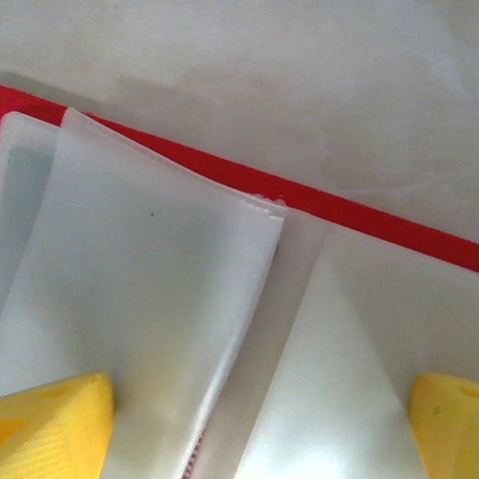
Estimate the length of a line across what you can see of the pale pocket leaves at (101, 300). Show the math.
Actual size ≈ 5.7 cm
Edge pixels: (19, 267), (236, 354)
Apparent size = √((236 - 19)² + (354 - 267)²) = 234 px
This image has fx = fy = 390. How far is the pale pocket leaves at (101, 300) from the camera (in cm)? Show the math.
Distance from the camera = focal length × actual size / apparent size = 390 × 5.7 / 234 = 9.5 cm
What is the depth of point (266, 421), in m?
0.094
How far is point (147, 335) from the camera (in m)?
0.092
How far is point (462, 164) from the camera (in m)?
0.089
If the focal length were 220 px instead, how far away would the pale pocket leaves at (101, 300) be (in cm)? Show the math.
Distance from the camera = focal length × actual size / apparent size = 220 × 5.7 / 234 = 5.4 cm
